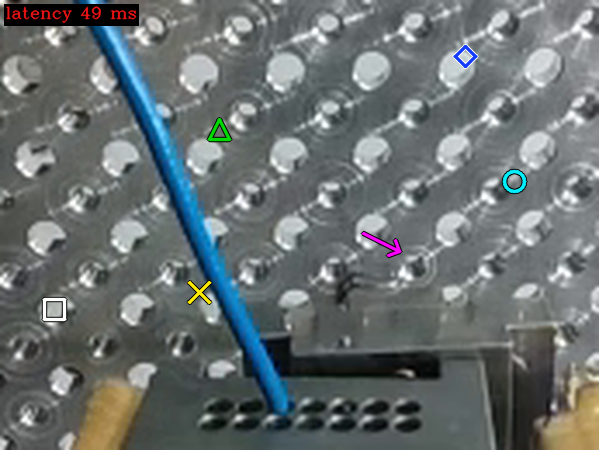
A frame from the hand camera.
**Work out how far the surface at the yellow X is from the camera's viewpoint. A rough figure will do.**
0.26 meters

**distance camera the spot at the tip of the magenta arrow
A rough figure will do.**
0.26 meters

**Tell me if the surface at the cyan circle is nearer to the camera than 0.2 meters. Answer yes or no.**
no

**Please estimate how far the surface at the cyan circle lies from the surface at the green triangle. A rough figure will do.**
0.07 meters

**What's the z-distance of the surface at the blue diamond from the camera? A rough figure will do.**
0.24 meters

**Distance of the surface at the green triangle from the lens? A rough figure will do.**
0.25 meters

